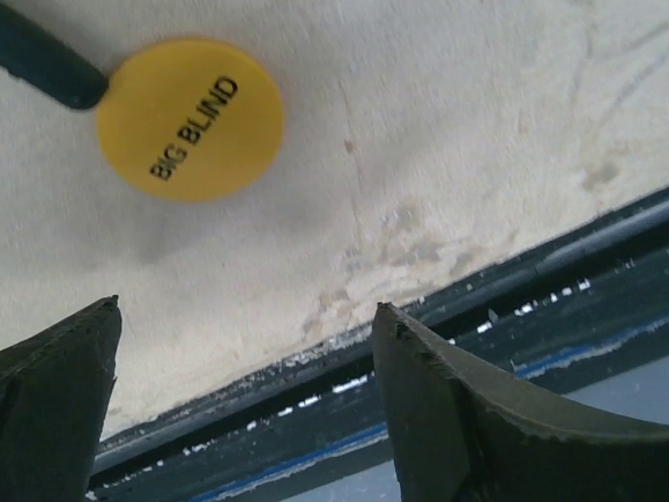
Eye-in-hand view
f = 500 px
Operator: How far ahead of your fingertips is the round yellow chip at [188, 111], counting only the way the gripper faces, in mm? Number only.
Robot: 23
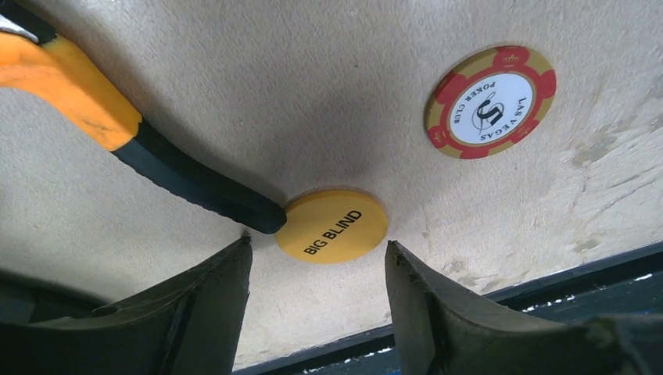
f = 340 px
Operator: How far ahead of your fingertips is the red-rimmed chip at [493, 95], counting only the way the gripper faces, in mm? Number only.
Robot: 9
